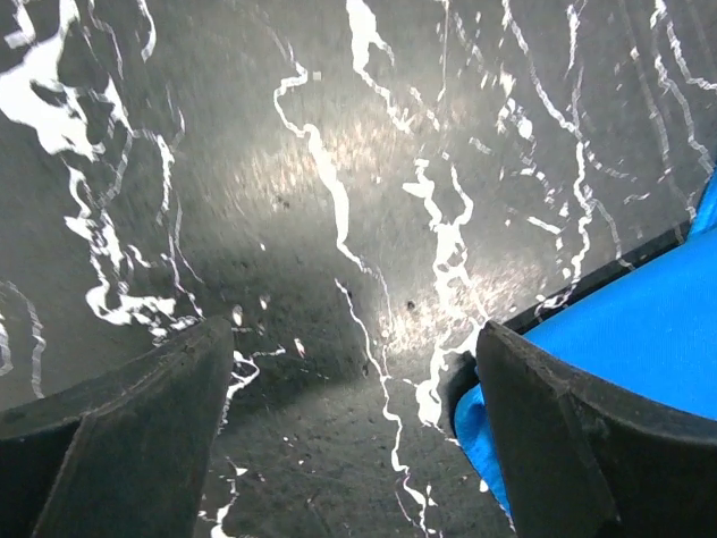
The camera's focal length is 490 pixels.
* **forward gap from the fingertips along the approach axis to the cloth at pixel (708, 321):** 1.6 inches
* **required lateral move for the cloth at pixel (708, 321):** right
